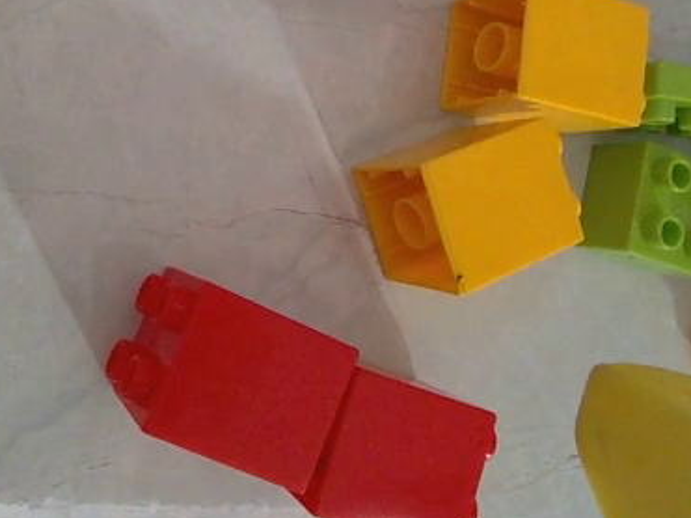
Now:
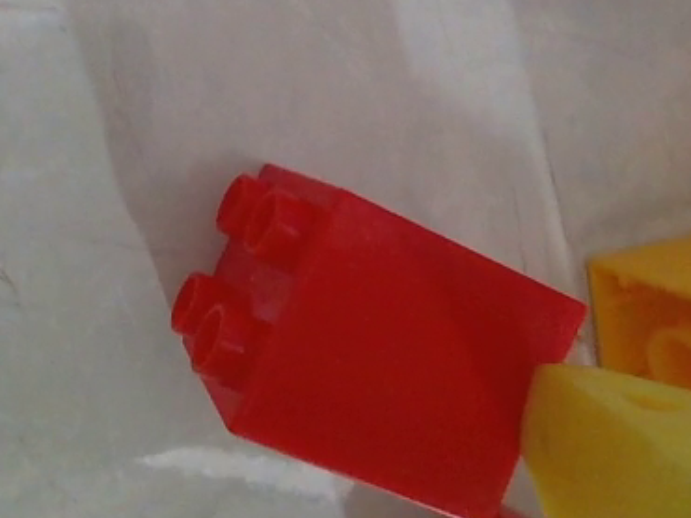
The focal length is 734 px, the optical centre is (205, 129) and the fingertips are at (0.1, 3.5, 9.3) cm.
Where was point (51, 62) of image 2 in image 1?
out of view
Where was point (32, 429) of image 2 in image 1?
out of view
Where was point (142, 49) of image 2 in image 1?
[30, 60]
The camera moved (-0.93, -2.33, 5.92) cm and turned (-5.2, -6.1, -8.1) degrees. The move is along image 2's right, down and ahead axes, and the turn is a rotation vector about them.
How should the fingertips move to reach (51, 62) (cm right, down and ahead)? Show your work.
In image 1: out of view, so can't triangulate
Depth ≈ 10.9 cm
Right of the camera = (x − centre x) × depth ÷ focal length = (51 − 205) × 10.9 ÷ 734 = -2.3 cm
Down from the camera = (y − centre y) × depth ÷ focal length = (62 − 129) × 10.9 ÷ 734 = -1.0 cm
From the fingertips = (right, down, depth) − fingertips = (-2.3, -1.0, 10.9) − (0.1, 3.5, 9.3) = (-2.4, -4.5, 1.6) cm
Would closing now pinch that exact spot? no
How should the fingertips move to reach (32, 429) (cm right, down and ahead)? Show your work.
In image 1: out of view, so can't triangulate
Depth ≈ 11.1 cm
Right of the camera = (x − centre x) × depth ÷ focal length = (32 − 205) × 11.1 ÷ 734 = -2.6 cm
Down from the camera = (y − centre y) × depth ÷ focal length = (429 − 129) × 11.1 ÷ 734 = 4.5 cm
From the fingertips = (right, down, depth) − fingertips = (-2.6, 4.5, 11.1) − (0.1, 3.5, 9.3) = (-2.7, 1.0, 1.8) cm
Would closing now pinch that exact spot? maybe
